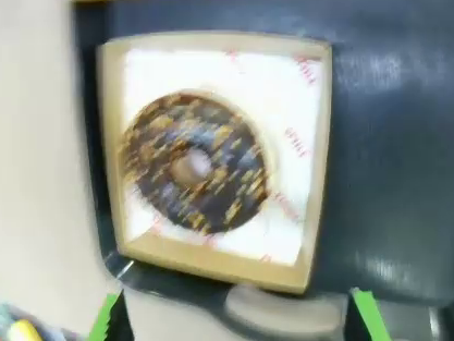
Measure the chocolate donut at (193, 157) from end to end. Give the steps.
Physical size ≈ 9.3 cm
Opposite edges: (141, 110), (254, 214)
Apparent size = √((254 − 141)² + (214 − 110)²) = 154 px
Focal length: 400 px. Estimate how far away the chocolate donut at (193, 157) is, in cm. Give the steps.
Distance = focal length × physical size / apparent size = 400 × 9.3 / 154 = 24.2 cm
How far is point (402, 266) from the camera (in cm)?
24.6
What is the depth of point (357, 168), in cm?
23.3
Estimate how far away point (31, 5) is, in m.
0.27
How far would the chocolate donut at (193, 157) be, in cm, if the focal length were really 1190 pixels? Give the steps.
Distance = focal length × physical size / apparent size = 1190 × 9.3 / 154 = 71.9 cm
